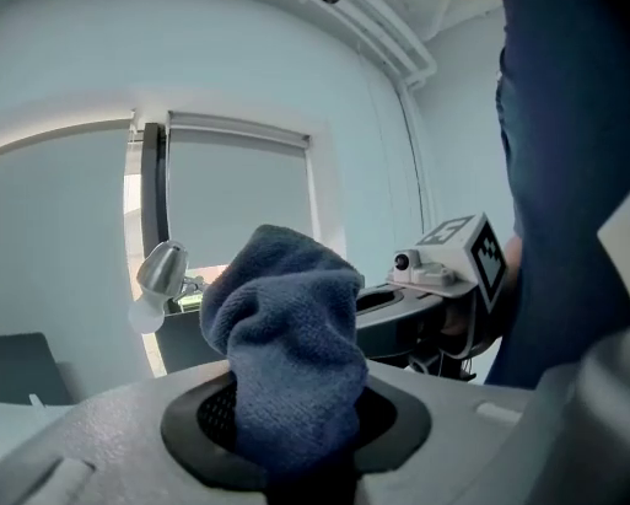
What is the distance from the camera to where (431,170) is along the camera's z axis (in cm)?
157.0

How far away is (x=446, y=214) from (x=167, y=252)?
207.6 centimetres

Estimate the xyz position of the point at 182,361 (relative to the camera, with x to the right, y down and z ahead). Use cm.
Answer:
(-37.1, 30.6, 39.6)

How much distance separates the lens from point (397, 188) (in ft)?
4.242

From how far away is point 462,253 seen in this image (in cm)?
12.1

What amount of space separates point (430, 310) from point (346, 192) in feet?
2.927

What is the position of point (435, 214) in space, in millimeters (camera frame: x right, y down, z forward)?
(1099, -356, 1545)

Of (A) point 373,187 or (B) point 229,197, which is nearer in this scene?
(B) point 229,197

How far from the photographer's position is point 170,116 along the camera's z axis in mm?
547

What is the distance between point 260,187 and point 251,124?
32.0 centimetres

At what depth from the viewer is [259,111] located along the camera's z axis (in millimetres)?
711

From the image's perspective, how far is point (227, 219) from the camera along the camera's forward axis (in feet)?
2.436

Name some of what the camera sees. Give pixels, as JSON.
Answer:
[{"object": "bunched blue cloth", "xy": [290, 334]}]

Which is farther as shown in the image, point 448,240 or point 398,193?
point 398,193

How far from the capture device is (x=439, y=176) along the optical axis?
5.310ft

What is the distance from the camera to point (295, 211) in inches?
37.49

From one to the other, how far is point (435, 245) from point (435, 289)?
4.3 centimetres

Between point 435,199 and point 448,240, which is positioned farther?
point 435,199
